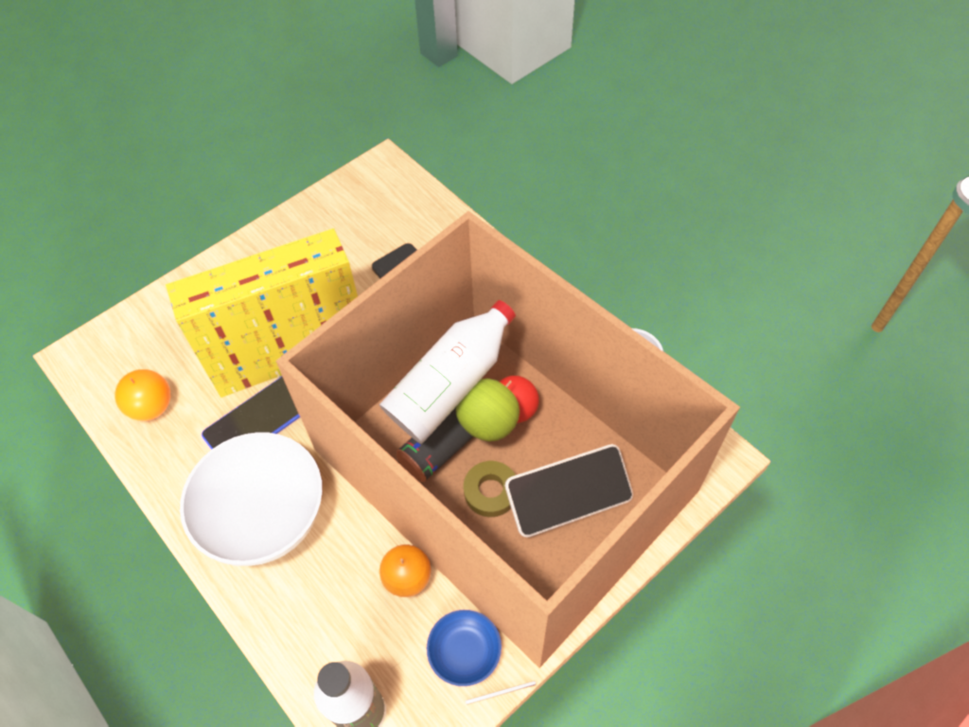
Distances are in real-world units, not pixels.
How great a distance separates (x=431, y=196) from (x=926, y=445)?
1235mm

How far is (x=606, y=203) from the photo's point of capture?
7.270 ft

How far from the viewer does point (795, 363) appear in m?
1.945

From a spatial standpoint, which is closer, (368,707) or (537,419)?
(368,707)

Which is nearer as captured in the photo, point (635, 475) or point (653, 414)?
point (653, 414)

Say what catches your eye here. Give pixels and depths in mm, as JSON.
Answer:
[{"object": "phone", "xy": [569, 490], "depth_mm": 1035}]

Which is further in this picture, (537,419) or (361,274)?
(361,274)

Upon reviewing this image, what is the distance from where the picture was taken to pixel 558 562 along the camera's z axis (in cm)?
101.8

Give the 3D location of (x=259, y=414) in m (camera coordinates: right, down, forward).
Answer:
(-0.302, 0.068, 1.130)

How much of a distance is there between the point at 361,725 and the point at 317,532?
259 millimetres

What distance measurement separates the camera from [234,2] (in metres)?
2.707

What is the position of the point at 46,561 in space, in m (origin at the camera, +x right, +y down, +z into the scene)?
(-0.900, 0.408, 1.732)

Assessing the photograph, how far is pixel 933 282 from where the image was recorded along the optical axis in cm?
205.8

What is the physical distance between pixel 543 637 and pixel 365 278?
0.625 meters

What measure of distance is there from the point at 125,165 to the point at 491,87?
1.056m

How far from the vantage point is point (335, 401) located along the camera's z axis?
1055 mm

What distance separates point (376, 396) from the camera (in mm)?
1126

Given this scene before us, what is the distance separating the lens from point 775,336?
6.511ft
